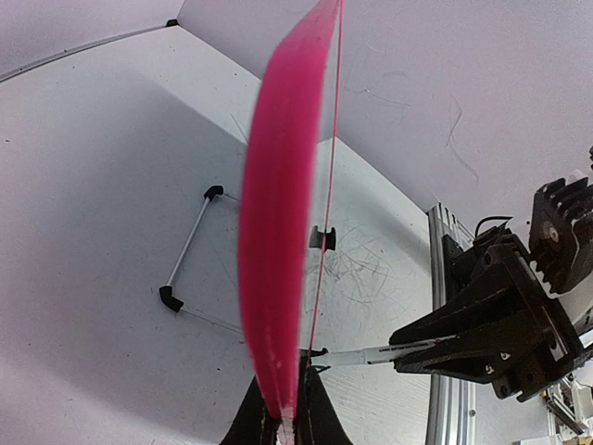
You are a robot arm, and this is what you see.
Is pixel 295,14 or pixel 405,203 the nearer one?
=> pixel 295,14
Would pixel 104,204 be farther from the viewpoint than pixel 56,238? True or false?
=> true
Estimate the camera's range to pixel 135,275.
=> 259 millimeters
How much distance separates the camera from pixel 334,402?
=> 288 millimeters
Could you estimate how far pixel 210,25 is from the camera?
=> 596 millimeters
If I drew a straight line from pixel 104,204 to pixel 210,25, how long would it be?
=> 519 millimeters
